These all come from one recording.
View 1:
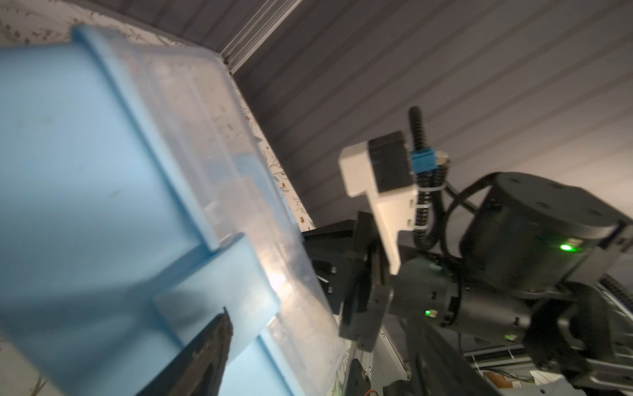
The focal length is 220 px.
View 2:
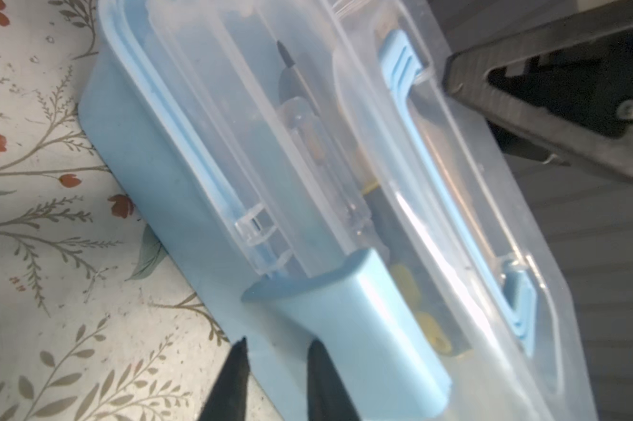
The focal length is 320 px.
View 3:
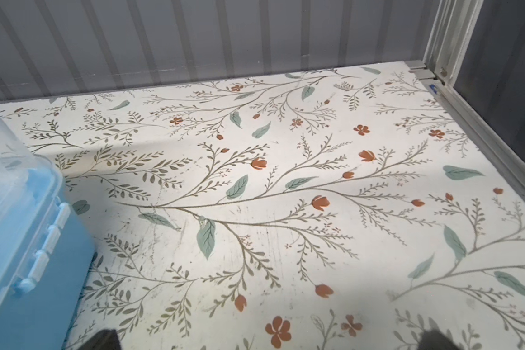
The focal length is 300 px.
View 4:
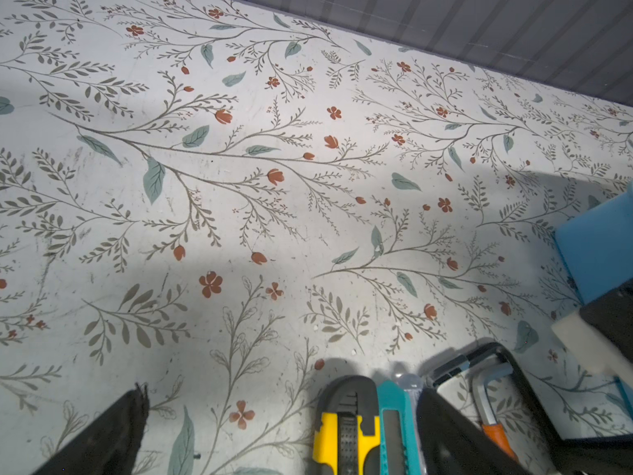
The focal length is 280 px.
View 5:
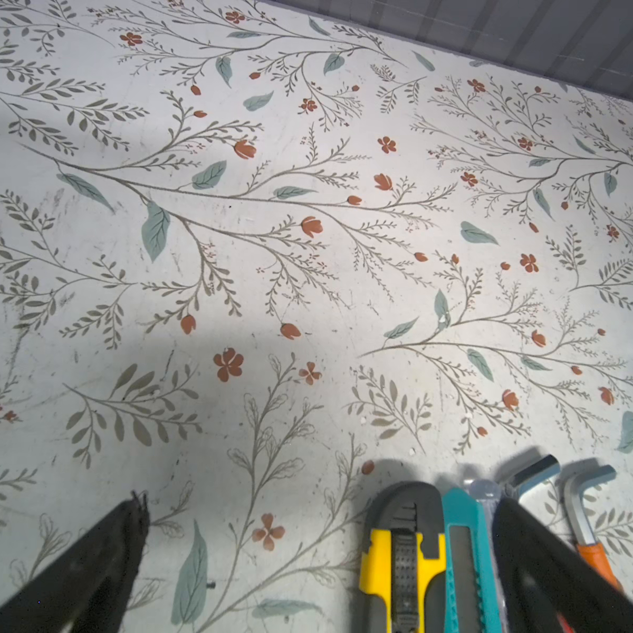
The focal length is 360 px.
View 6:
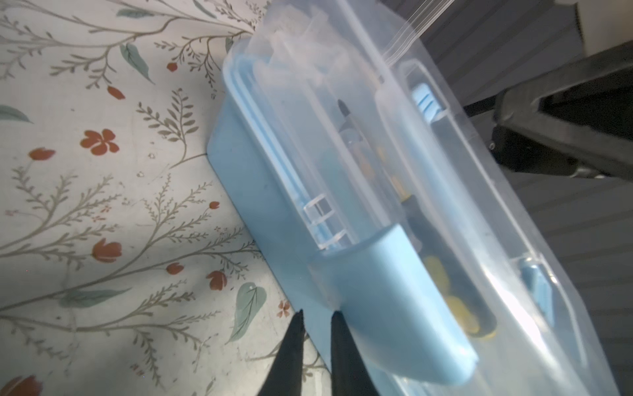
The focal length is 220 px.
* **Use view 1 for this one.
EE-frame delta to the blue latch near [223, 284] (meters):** left 0.044; up 0.005; forward 0.017
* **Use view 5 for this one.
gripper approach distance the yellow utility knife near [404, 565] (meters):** 0.035
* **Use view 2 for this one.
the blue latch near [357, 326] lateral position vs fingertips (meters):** right 0.021
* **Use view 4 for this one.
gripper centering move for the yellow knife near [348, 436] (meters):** right 0.041; down 0.077
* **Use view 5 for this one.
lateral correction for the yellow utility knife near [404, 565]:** right
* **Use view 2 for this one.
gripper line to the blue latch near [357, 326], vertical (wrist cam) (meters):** up 0.020
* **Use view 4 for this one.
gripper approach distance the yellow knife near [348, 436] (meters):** 0.036
